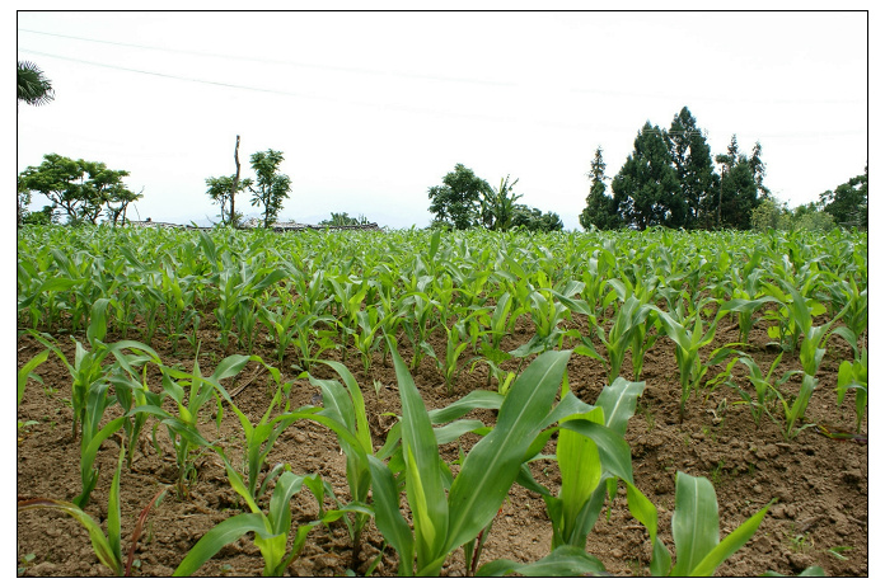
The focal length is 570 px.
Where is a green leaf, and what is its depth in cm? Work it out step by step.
Pixel: (420, 467)
Endpoints: (389, 340), (432, 559)
Apparent size = √((432 − 389)² + (559 − 340)²) = 223 px
Actual size ≈ 32.0 cm
Depth = focal length × actual size ÷ apparent size = 570 × 32.0 ÷ 223 = 81.8 cm
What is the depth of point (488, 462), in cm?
83.1
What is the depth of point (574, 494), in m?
0.887
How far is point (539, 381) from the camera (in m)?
0.877
